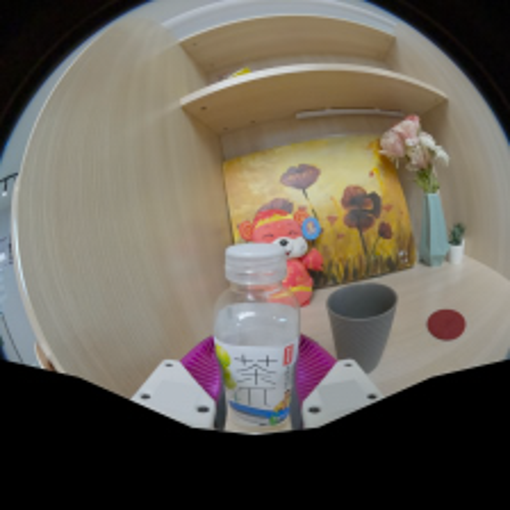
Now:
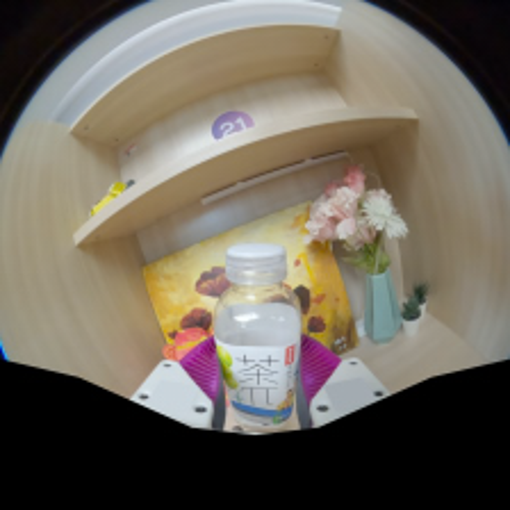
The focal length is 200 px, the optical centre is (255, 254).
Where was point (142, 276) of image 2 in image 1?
[222, 169]
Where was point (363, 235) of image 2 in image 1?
[420, 157]
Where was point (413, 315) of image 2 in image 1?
[457, 241]
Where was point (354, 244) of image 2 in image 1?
[414, 165]
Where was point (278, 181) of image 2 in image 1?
[355, 118]
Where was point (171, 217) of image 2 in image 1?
[261, 126]
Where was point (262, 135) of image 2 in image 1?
[362, 70]
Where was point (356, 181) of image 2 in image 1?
[414, 118]
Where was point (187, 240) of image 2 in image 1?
[274, 145]
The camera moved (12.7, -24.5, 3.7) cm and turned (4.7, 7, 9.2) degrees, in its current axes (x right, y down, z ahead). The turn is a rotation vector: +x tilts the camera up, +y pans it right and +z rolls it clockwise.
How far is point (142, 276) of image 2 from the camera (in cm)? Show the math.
Same point in image 1: (222, 169)
Lens distortion: too large to triangulate
Depth ~ 50.2 cm
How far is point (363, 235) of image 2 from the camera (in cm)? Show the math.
Same point in image 1: (420, 157)
Lens distortion: too large to triangulate
Depth ~ 35.6 cm
